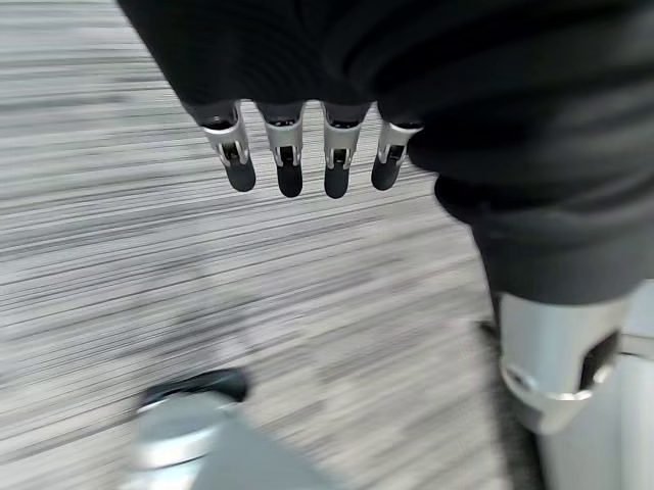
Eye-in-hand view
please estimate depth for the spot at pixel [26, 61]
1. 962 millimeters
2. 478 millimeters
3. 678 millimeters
2
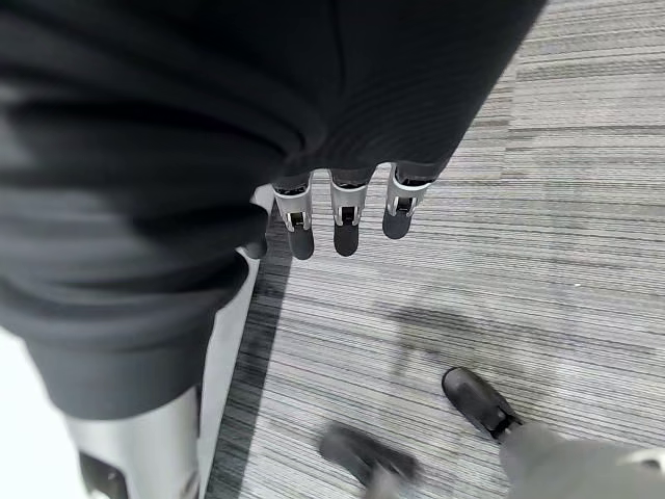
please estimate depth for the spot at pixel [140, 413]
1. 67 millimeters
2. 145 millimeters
1
